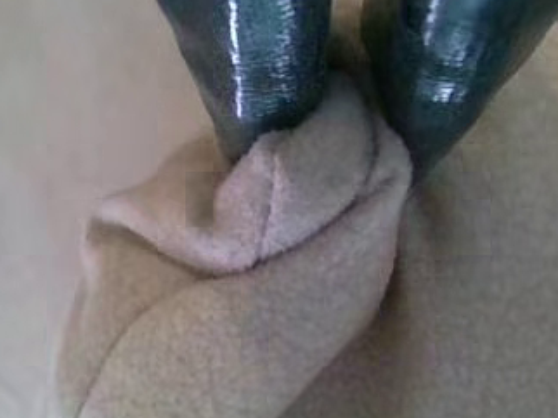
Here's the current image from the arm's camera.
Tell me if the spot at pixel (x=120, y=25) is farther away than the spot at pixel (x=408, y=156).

Yes.

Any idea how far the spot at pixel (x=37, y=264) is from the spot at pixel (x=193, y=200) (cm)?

Straight line: 27.6 cm.

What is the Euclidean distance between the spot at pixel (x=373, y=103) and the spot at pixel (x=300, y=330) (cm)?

That's roughly 2.8 cm.

